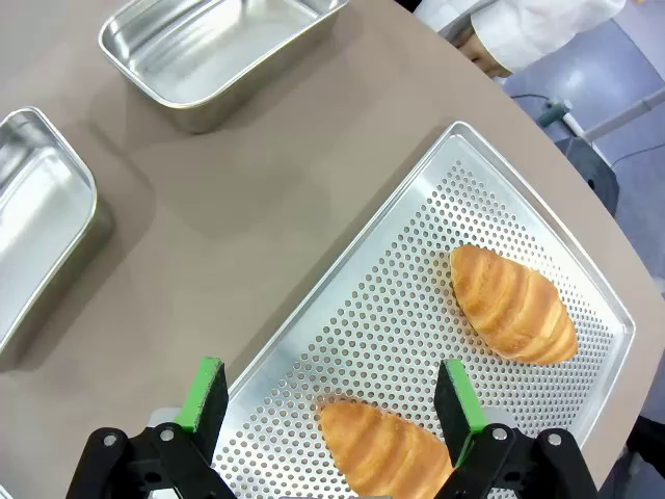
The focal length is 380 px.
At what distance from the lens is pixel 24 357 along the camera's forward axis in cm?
21.2

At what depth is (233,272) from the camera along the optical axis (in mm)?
257

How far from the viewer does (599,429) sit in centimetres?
30.0

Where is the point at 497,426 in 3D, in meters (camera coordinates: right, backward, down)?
(0.045, -0.090, 0.047)

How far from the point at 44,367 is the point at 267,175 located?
0.753 feet

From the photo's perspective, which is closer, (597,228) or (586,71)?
(597,228)

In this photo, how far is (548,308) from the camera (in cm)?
24.7

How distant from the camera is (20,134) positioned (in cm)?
20.1

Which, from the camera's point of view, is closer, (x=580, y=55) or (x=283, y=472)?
(x=283, y=472)

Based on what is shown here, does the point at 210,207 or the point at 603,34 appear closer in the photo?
the point at 210,207

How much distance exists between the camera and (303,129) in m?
0.283

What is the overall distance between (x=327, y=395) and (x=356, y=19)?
0.332m

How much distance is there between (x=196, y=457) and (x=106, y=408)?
20.4 cm

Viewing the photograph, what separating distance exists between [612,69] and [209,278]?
8.857 ft

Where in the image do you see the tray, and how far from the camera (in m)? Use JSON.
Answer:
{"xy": [343, 313], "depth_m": 0.266}

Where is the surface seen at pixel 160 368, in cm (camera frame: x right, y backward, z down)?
(-12.1, -23.6, 7.8)

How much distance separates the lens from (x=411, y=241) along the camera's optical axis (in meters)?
0.285

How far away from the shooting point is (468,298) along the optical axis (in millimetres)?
267
